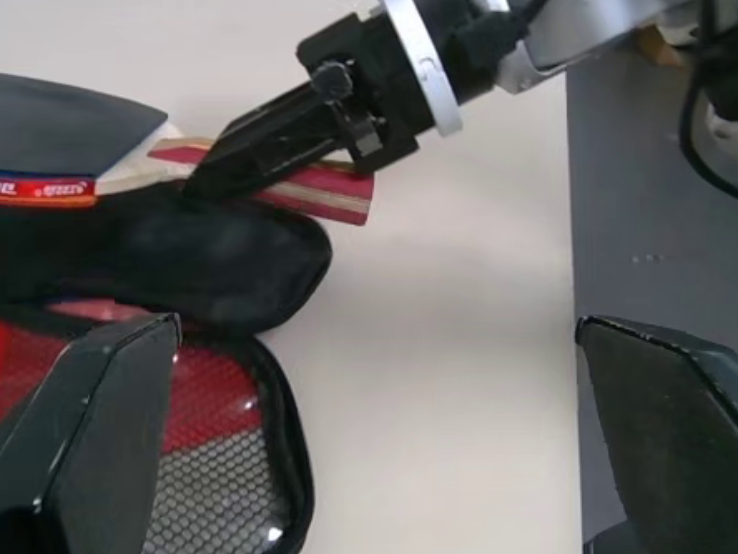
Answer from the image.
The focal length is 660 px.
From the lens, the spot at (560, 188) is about 45 cm away.
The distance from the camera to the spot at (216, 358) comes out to 27 cm.
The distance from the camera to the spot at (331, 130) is 26 cm.
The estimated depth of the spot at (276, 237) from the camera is 32 cm.
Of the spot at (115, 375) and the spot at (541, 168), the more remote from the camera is the spot at (541, 168).
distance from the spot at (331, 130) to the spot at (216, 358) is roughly 11 cm
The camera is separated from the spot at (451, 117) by 26 cm.
